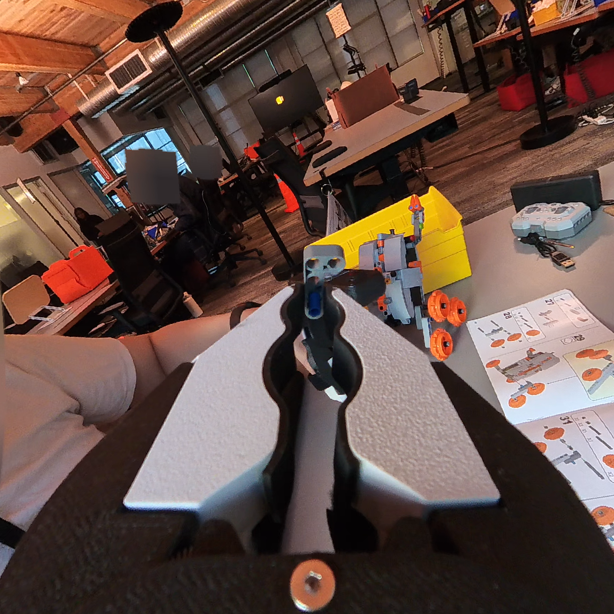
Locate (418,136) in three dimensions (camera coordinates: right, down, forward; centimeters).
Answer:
(47.9, -72.2, 163.8)

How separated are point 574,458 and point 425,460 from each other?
1.029ft

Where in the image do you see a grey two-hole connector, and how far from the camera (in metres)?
(323, 260), 0.140 metres

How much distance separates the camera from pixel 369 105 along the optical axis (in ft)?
8.892

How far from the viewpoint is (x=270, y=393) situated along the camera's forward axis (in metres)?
0.085

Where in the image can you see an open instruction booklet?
(601, 432)

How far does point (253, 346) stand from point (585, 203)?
0.672 m

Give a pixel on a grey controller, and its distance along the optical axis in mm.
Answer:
(550, 219), 558 mm

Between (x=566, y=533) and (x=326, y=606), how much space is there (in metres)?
0.040

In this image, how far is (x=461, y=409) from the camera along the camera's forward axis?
0.080 m

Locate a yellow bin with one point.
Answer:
(435,229)

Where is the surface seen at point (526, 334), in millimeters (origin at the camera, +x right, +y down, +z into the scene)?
(258, 34, 436)

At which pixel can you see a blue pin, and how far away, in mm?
(312, 303), 142 mm

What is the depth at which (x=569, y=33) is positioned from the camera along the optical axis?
2.696 meters

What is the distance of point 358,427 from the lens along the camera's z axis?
0.077 meters

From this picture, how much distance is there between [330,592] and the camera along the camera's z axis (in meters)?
0.049

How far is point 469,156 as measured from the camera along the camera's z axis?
3.530 metres

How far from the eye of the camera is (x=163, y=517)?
62 mm
